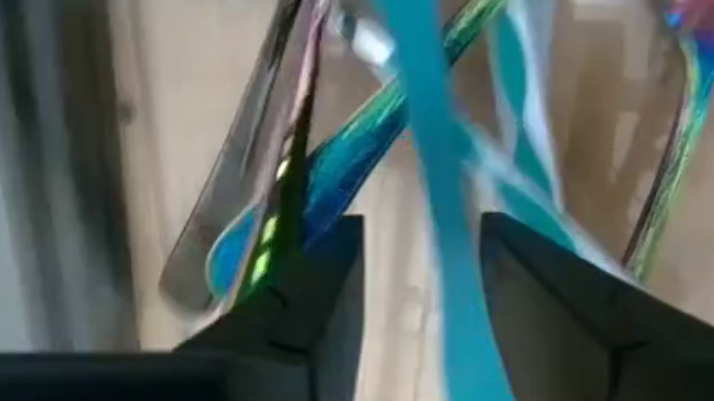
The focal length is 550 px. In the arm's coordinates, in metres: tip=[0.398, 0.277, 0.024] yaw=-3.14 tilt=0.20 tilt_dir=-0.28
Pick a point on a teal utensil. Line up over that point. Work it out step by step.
Teal utensil: at (412, 62)
Where the gripper would land: (426, 192)
Error right in the picture ≈ -0.001 m
Error up in the picture ≈ 0.036 m
Picture right, in the arm's axes = (cos(yaw), sin(yaw)) = (cos(-3.14), sin(-3.14)) = (-1.000, -0.002)
Picture up, in the arm's axes = (-sin(yaw), cos(yaw)) = (0.002, -1.000)
Move = error right × picture right + error up × picture up = -0.001 × (-1.000, -0.002) + 0.036 × (0.002, -1.000) = (0.001, -0.036) m
Goal = tip + move = (0.398, 0.277) + (0.001, -0.036) = (0.399, 0.241) m
Length of the move = √(0.001² + (-0.036)²) = 0.036 m
Already lined up (within 0.02 m)? 0.036 ≥ 0.02, so no
